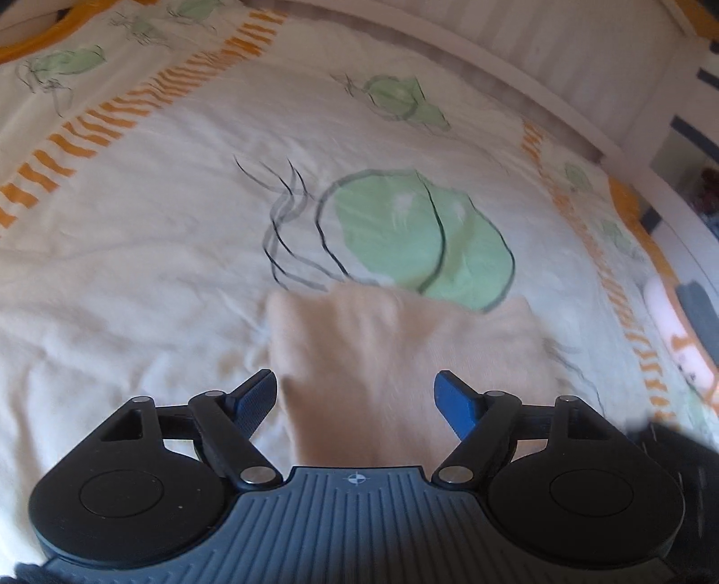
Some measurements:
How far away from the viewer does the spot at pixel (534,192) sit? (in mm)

That's 614 mm.

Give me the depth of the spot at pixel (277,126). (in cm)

40.3 cm or so.

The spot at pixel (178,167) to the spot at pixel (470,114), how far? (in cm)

They're about 78.6 cm apart.

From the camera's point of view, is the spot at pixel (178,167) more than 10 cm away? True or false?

True.

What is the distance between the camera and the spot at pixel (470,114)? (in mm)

Approximately 771 mm.

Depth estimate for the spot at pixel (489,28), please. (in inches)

28.1 in.

